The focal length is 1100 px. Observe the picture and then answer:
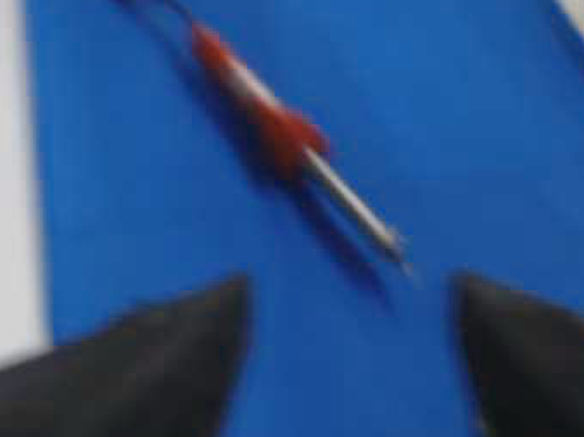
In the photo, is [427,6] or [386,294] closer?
[386,294]

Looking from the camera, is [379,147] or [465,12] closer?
[379,147]

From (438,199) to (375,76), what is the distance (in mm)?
96

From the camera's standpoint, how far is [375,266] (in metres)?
0.45

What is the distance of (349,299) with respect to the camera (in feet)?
1.44

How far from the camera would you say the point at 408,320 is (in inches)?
16.92

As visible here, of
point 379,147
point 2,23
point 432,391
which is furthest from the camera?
point 2,23

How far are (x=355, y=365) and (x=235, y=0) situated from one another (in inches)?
10.36

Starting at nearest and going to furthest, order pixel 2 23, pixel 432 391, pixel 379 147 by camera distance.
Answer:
pixel 432 391 → pixel 379 147 → pixel 2 23

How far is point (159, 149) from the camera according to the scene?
50.7cm

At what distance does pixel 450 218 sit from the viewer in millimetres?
473

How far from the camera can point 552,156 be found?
0.51 meters

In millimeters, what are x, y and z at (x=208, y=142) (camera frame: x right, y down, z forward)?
(-39, -35, 511)

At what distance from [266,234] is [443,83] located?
0.462ft

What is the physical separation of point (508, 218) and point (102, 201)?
176mm

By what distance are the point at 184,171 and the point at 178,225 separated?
3.5cm

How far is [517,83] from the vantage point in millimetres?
553

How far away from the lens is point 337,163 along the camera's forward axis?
19.55 inches

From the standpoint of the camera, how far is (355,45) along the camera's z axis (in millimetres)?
574

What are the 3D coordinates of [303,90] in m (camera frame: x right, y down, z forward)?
(0.006, -0.063, 0.541)

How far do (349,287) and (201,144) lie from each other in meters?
0.11

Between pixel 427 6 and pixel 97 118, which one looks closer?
pixel 97 118

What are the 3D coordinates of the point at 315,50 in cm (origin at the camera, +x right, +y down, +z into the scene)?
(1.2, -8.6, 56.9)
